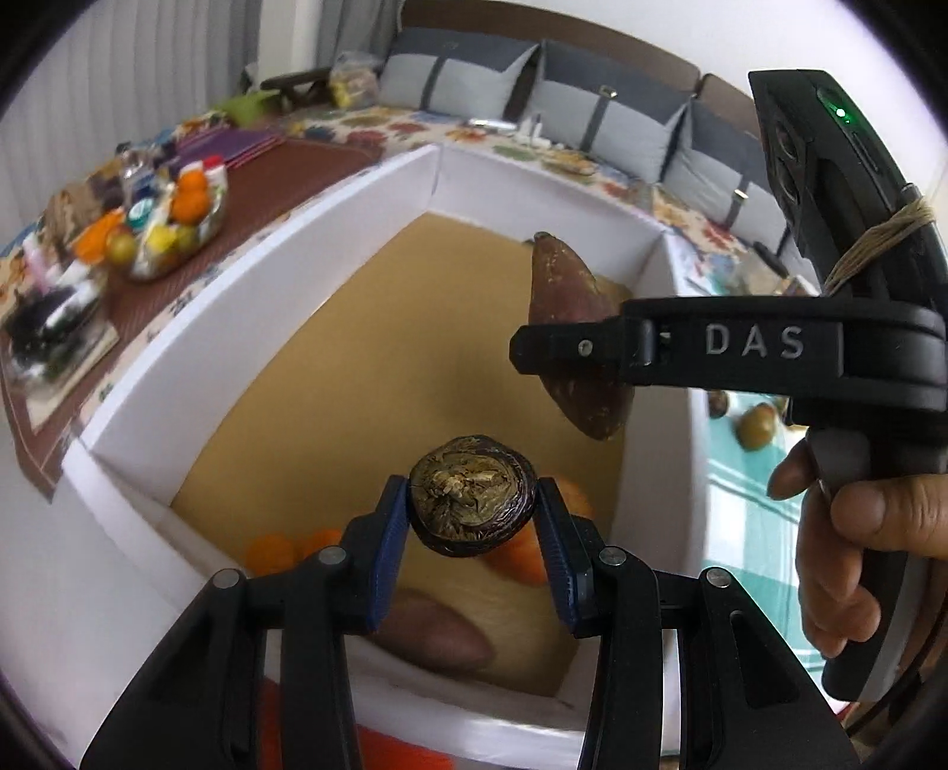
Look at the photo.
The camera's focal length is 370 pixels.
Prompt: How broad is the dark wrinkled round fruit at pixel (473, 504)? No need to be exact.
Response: Roughly 0.04 m.

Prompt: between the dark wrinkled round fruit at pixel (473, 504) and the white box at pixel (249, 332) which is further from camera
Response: The white box.

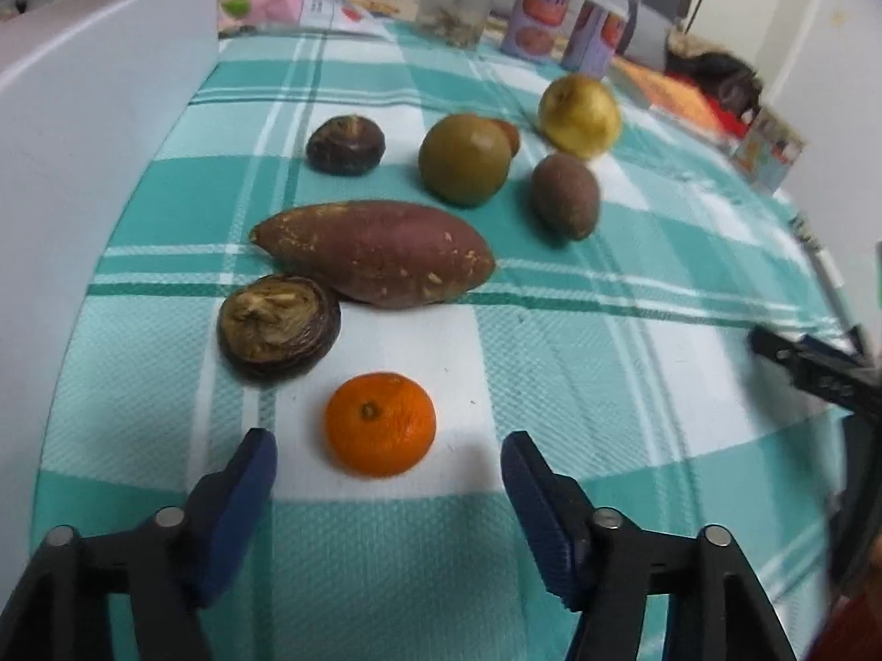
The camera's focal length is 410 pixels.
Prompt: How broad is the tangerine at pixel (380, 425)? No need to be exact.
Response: Roughly 0.03 m.

